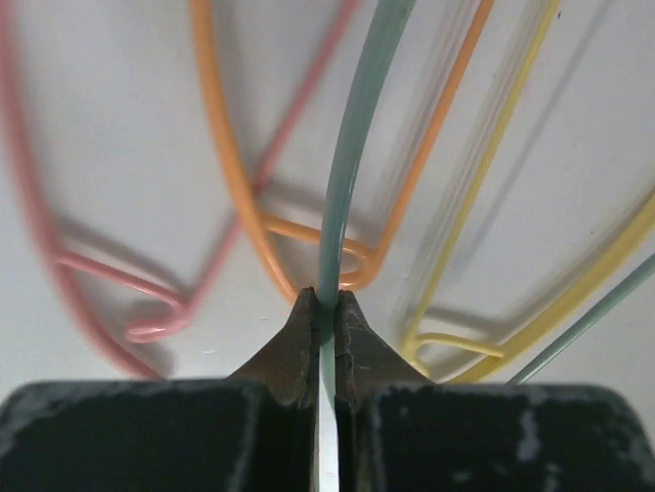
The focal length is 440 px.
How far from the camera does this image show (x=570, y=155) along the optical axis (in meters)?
0.204

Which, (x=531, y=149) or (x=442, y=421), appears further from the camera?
(x=531, y=149)

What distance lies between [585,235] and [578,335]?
6.5cm

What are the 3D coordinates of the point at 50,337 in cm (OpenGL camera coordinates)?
(-12.0, -4.0, -19.0)

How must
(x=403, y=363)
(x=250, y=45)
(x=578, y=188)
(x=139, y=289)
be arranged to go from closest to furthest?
1. (x=403, y=363)
2. (x=250, y=45)
3. (x=139, y=289)
4. (x=578, y=188)

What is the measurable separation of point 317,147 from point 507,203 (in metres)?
0.096

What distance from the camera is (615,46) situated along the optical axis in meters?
0.187

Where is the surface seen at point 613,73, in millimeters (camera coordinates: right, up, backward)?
(127, 77, -192)

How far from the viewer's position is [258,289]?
0.200 metres

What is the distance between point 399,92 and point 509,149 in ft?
0.193

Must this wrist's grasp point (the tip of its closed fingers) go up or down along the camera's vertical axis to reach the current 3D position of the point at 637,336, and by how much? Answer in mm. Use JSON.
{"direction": "down", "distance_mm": 37}

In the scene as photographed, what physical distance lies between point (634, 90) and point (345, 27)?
0.137 m

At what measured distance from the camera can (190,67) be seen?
0.524 feet

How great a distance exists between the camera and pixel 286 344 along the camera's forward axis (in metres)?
0.096

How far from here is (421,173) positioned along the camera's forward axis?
0.193m

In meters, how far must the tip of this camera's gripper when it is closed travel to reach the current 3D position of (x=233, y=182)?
0.059

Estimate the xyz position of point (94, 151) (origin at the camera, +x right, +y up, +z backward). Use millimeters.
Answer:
(-87, 35, -164)

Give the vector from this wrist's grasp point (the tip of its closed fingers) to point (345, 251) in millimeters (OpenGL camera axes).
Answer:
(7, 16, -47)

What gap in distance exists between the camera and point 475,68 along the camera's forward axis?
0.179 m

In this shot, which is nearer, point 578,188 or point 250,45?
point 250,45

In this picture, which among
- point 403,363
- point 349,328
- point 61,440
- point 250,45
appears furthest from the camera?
point 250,45

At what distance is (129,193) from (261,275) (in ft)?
0.209

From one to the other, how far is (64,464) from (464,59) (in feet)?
0.615

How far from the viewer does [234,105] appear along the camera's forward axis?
0.549 feet

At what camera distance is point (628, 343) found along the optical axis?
263 mm

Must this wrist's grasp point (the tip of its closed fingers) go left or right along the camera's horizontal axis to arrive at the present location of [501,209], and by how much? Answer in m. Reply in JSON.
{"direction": "right", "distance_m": 0.082}

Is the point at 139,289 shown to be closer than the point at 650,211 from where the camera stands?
Yes
